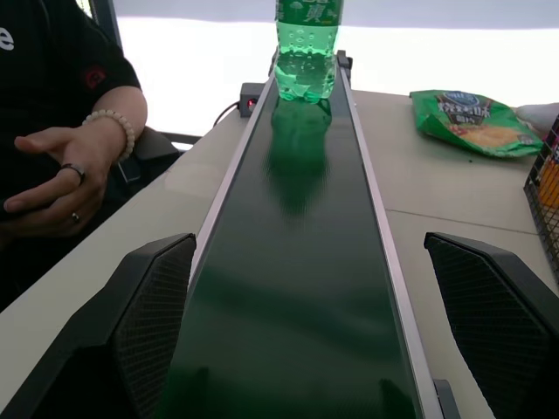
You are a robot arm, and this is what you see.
1. Need to know the nearer one: point <235, 366> or the belt at <297, 289>.
In this photo, of point <235, 366> and the belt at <297, 289>, the one closer to the camera is point <235, 366>.
2. am i right that point <25, 84> is further from camera than point <527, 332>
True or false?
true
3. Is point <397, 327> more than 70 mm from where the picture was taken? True or false?
true
4. How do point <109, 281> and point <146, 228> compare, which is closer to the camera?
Comparing point <109, 281> and point <146, 228>, the smaller distance from the camera belongs to point <109, 281>.
5. Less than 230 mm between the lens and point <231, 356>? True or false?
true
